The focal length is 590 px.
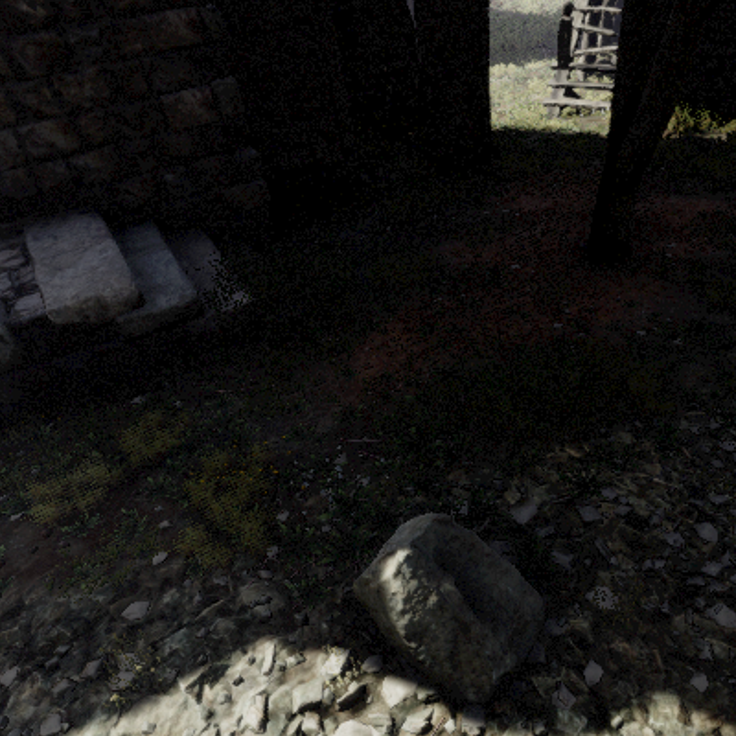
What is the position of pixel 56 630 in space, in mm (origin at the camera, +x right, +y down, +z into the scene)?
(-2078, 1803, 4273)

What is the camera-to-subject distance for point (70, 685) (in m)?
3.84

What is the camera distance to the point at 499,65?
19.4m

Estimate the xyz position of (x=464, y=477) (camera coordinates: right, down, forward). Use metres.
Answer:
(0.81, 0.91, 4.72)

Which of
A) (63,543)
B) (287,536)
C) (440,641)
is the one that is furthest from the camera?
(63,543)

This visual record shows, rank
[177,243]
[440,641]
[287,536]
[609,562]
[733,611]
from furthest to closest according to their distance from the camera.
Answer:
[177,243] > [287,536] > [609,562] > [733,611] > [440,641]

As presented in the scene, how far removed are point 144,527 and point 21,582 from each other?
0.89m

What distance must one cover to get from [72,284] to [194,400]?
168cm

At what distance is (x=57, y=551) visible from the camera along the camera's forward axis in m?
4.91

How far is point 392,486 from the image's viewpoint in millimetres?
4791

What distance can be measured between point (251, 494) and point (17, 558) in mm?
1773

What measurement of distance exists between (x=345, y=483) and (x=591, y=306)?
3649 mm

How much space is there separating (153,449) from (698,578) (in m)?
4.58

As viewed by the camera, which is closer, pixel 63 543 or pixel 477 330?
pixel 63 543

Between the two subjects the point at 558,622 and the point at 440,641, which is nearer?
the point at 440,641

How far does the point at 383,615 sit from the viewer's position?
3.17 meters

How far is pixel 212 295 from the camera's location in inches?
275

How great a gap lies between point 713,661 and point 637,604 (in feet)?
1.70

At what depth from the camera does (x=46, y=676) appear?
398cm

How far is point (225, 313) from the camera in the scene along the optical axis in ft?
22.7

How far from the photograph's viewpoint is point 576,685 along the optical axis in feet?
10.4

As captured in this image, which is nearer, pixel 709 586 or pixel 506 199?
pixel 709 586

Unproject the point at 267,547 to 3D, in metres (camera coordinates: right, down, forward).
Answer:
(-0.70, 1.32, 4.38)
